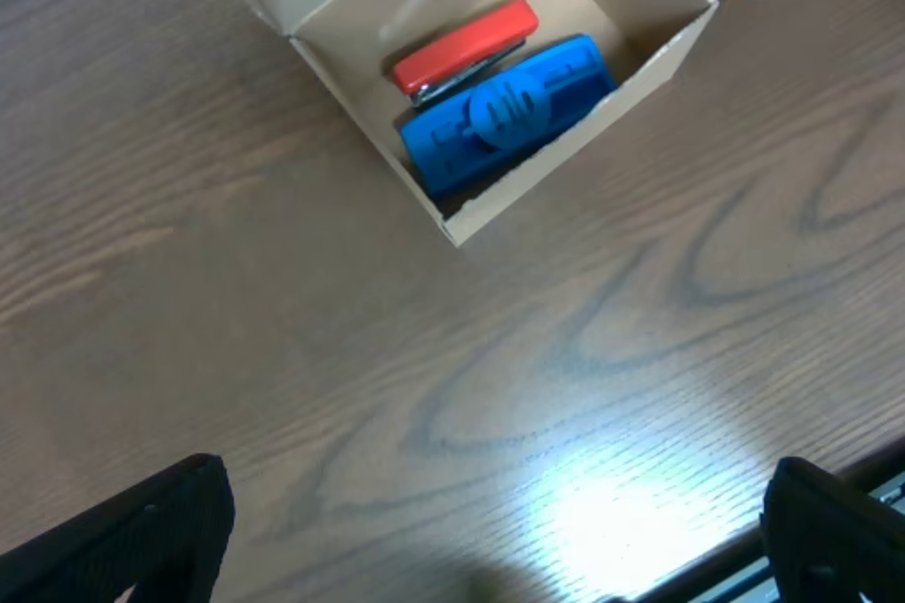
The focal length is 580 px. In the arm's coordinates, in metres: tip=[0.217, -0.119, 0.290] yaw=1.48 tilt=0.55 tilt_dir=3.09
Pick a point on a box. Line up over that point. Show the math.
Box: pixel (357, 11)
Where the gripper would land: (499, 373)
Error right in the image ≈ -0.086 m
Error up in the image ≈ 0.220 m
Image right, in the arm's axes = (cos(yaw), sin(yaw)) = (cos(1.48), sin(1.48)) = (0.091, 0.996)
Image up, in the arm's axes = (-sin(yaw), cos(yaw)) = (-0.996, 0.091)
Move = error right · image right + error up · image up = -0.086 · (0.091, 0.996) + 0.220 · (-0.996, 0.091) = (-0.227, -0.066) m
Goal = tip + move = (0.217, -0.119) + (-0.227, -0.066) = (-0.010, -0.185) m
Distance to move = √((-0.227)² + (-0.066)²) = 0.236 m
Lined up already (within 0.02 m)? 0.236 ≥ 0.02, so no
